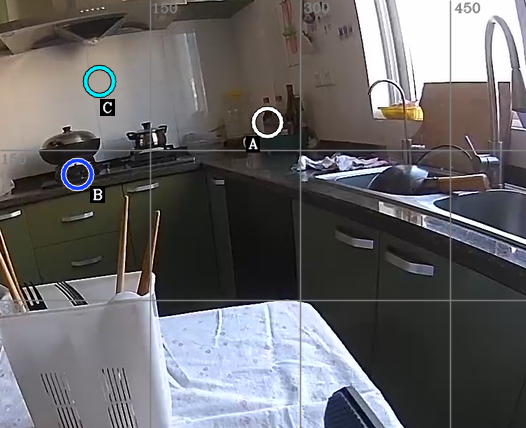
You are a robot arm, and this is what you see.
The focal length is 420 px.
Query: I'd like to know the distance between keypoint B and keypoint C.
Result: 0.66 m
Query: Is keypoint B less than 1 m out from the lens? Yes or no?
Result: No
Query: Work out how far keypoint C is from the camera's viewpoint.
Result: 2.28 m
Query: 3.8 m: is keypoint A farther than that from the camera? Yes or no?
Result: No
